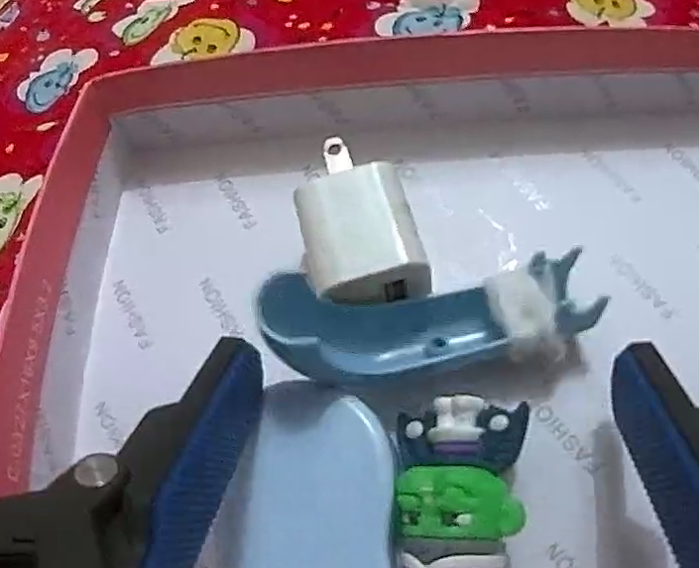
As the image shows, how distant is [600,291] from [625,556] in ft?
0.216

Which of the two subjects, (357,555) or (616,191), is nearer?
(357,555)

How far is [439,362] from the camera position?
12.7cm

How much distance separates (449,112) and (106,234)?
107 millimetres

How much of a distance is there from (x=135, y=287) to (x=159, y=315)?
1.2 cm

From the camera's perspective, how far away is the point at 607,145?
0.161 meters

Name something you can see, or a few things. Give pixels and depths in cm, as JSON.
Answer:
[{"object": "white charger", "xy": [361, 233], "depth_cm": 13.2}, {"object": "green figure keychain", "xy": [460, 515], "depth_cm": 10.9}, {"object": "light-blue oval case", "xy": [316, 555], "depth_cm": 11.3}, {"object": "blue whale-shaped dish", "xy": [401, 337], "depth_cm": 13.1}, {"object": "pink shallow box", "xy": [44, 268], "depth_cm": 14.1}]

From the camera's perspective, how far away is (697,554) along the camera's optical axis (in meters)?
0.070

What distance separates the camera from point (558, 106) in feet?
0.528

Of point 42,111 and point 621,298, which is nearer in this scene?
point 621,298

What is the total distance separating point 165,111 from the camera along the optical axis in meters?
0.168

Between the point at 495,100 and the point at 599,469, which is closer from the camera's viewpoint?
the point at 599,469

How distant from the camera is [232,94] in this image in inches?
6.45

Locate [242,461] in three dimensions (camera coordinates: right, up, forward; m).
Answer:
(-0.023, -0.038, 0.124)

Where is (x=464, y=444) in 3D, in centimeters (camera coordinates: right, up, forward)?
(2.2, -3.3, 11.7)

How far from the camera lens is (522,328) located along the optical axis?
0.127m

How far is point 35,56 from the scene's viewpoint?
24.2 centimetres

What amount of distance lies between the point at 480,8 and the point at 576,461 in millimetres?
165
